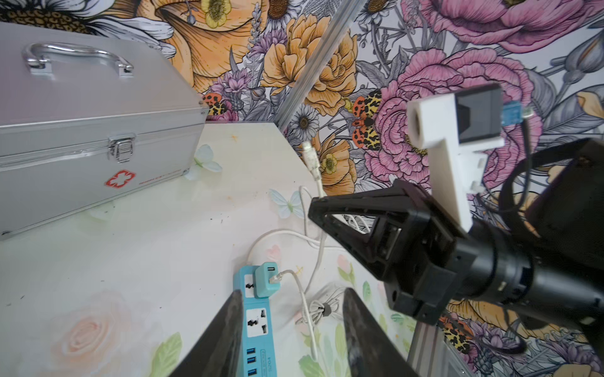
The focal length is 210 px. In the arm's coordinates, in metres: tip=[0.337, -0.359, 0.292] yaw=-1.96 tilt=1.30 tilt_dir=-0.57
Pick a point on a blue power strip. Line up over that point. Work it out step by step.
Blue power strip: at (259, 365)
Spot straight below the gripper: (174, 369)
Gap right in the image ≈ 0.102 m
Gap up in the image ≈ 0.006 m
Image right, in the arm's axes = (cos(yaw), sin(yaw)) = (cos(-1.96), sin(-1.96)) = (-0.379, -0.925)
Image up, in the arm's axes = (-sin(yaw), cos(yaw)) = (0.925, -0.379)
Move = gap right × image right + gap up × image up = 0.102 × (-0.379, -0.925) + 0.006 × (0.925, -0.379) = (-0.033, -0.097) m
New position = tip + move = (0.337, -0.359) + (-0.033, -0.097) = (0.304, -0.456) m
Length of the move = √((-0.033)² + (-0.097)²) = 0.102 m
Lined up to begin with (within 0.02 m)? 0.102 ≥ 0.02, so no
